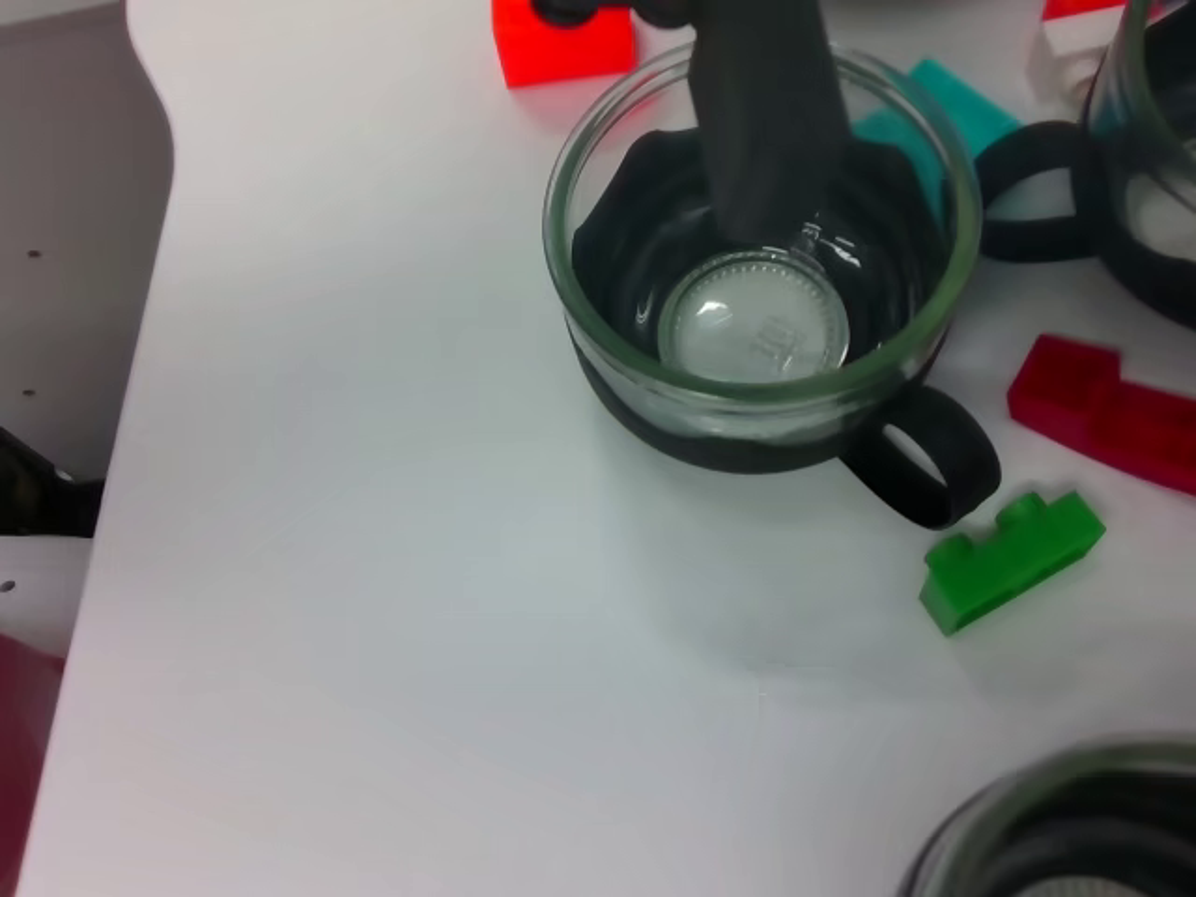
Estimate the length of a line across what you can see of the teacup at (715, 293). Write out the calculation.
True span ≈ 6.8 cm
Edge pixels: (563, 303), (968, 277)
Span in pixels = √((968 − 563)² + (303 − 277)²) = 406 px
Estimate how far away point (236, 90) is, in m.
0.282
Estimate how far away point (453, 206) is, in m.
0.263
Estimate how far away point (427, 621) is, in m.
0.227
